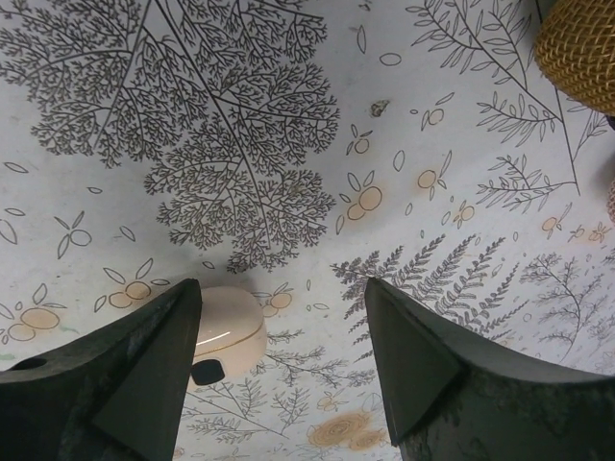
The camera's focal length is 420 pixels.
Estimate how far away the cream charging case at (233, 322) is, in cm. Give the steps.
Real size ~ 3.4 cm
Opposite edges: (225, 379), (238, 288)
Size in the image = sqrt((238 - 225)**2 + (379 - 288)**2) = 92 px
Distance = focal length * real size / size in the image = 420 * 3.4 / 92 = 15.5 cm
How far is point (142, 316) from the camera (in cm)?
10.4
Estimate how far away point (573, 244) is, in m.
0.224
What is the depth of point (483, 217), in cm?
18.8
